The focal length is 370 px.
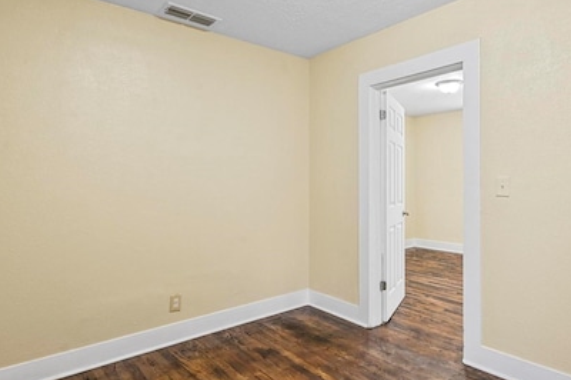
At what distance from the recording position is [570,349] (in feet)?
6.00

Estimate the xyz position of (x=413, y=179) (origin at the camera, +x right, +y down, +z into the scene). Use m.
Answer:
(2.43, -0.21, 6.66)

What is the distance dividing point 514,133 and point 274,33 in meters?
1.96

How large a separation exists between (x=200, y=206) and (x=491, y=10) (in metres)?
2.47

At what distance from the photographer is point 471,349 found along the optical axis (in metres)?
2.27

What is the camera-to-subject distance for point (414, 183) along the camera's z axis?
21.9 ft

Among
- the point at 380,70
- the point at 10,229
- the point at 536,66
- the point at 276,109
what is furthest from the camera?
the point at 276,109

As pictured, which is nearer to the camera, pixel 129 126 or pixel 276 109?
pixel 129 126

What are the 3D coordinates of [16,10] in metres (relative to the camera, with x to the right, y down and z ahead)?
(-1.54, -1.05, 2.34)

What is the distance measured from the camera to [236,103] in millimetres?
3194

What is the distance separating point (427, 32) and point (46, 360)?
10.7ft

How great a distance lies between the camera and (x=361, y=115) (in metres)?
3.03

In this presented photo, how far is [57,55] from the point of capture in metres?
2.45

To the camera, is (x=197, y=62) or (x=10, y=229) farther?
(x=197, y=62)

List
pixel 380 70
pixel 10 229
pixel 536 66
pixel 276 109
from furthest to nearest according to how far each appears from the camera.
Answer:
pixel 276 109
pixel 380 70
pixel 10 229
pixel 536 66

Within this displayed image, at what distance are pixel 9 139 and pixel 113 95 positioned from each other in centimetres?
63

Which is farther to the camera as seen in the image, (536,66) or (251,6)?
(251,6)

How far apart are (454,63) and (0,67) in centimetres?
274

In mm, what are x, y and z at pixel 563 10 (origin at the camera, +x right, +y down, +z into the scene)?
(1529, -985, 1837)

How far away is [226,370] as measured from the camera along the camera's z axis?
243 cm

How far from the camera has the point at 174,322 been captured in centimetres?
290

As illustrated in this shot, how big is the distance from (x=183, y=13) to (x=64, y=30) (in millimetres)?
735

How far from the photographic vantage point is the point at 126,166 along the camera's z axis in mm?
2704
